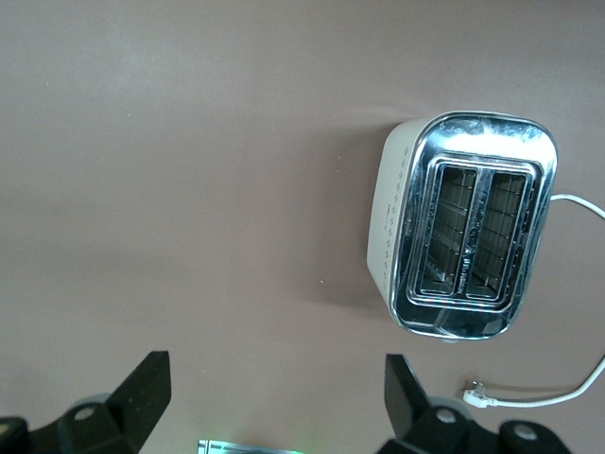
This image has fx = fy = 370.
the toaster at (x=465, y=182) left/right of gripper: Right
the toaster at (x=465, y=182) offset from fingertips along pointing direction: 24.4cm
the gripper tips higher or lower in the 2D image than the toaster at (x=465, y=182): Lower
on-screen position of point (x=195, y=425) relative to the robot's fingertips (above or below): Below
